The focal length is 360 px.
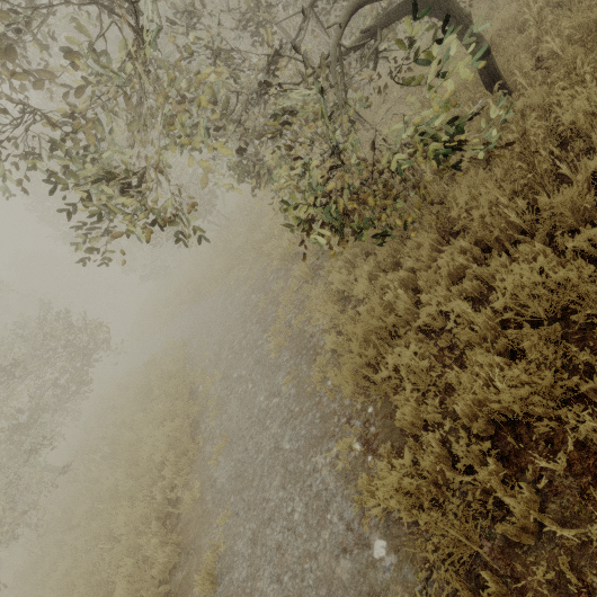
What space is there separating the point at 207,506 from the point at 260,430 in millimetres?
1472

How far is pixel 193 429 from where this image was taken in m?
8.19

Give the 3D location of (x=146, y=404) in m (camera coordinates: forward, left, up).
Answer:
(11.07, 4.57, -3.25)

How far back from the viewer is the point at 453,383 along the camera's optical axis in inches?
140

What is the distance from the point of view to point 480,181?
167 inches

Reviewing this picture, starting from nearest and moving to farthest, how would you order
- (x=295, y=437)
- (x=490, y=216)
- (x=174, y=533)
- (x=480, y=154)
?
1. (x=480, y=154)
2. (x=490, y=216)
3. (x=295, y=437)
4. (x=174, y=533)

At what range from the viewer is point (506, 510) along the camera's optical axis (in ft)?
8.39

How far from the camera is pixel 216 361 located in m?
9.67

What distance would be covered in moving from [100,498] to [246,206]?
40.9ft

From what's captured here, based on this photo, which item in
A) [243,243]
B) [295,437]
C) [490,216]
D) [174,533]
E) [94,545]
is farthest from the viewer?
[243,243]

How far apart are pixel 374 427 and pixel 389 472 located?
97 cm

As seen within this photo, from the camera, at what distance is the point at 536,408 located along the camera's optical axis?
254cm

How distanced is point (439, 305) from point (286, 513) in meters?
3.10

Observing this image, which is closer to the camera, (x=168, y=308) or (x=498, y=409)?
(x=498, y=409)

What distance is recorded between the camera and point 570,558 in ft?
7.02

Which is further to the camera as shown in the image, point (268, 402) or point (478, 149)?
point (268, 402)

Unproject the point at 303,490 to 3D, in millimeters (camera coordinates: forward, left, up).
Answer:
(4332, -69, -2355)

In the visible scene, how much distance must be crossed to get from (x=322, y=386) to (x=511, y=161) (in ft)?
12.4

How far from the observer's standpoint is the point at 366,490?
3169mm

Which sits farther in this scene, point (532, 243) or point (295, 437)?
point (295, 437)

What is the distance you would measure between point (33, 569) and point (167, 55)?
44.9ft

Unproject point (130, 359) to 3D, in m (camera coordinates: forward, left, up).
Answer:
(22.40, 10.21, -3.80)

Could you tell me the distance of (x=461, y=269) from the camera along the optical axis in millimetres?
4266
